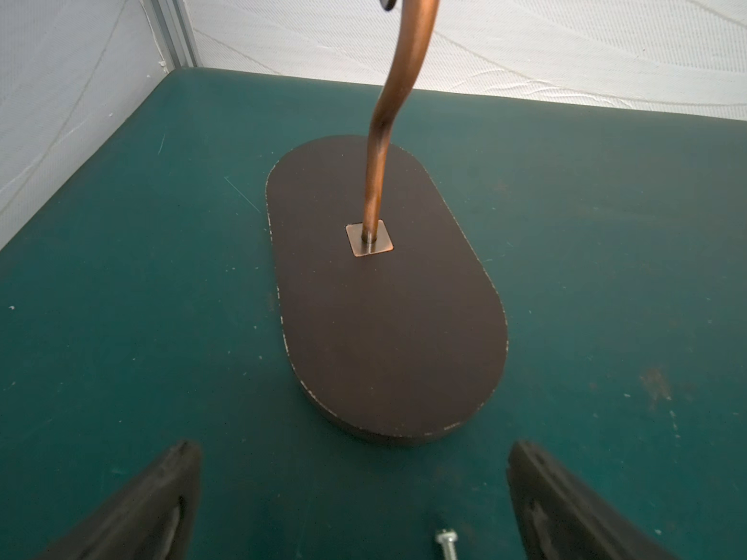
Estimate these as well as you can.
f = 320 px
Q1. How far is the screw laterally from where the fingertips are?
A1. Right by 36 millimeters

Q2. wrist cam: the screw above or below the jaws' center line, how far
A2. Down by 56 millimeters

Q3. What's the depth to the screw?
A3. Approximately 128 millimeters

